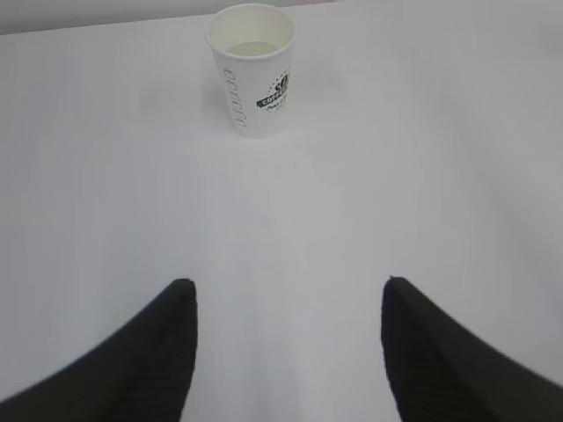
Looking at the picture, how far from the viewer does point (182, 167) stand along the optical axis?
0.464 m

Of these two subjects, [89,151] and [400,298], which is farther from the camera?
[89,151]

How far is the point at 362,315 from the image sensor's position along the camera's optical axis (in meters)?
0.362

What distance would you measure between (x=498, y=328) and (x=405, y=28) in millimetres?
430

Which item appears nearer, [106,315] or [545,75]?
[106,315]

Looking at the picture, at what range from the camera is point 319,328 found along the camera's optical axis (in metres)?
0.355

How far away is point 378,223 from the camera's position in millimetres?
417

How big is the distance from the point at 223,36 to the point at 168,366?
407 millimetres

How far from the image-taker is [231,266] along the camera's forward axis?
15.39 inches

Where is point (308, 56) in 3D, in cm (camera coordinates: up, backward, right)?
(18.7, -57.8, 3.6)

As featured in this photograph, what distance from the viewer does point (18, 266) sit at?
15.50 inches

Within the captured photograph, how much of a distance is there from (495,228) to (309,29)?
37.4cm

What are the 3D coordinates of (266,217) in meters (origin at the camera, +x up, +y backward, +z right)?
(-0.021, -0.423, -0.014)

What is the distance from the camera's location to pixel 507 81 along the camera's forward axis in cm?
54.2

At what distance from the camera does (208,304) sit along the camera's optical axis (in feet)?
1.211

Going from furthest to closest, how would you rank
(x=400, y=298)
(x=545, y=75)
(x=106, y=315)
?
(x=545, y=75) > (x=106, y=315) > (x=400, y=298)

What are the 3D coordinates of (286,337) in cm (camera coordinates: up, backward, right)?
(-11.4, -35.1, 0.4)

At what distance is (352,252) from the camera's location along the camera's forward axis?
0.398 meters

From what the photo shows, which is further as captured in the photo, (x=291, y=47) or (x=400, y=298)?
(x=291, y=47)

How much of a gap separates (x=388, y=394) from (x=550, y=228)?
22.6 centimetres

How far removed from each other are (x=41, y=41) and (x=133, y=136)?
9.73 inches

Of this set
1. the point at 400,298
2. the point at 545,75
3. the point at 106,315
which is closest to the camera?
the point at 400,298

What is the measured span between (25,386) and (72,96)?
34.2 centimetres
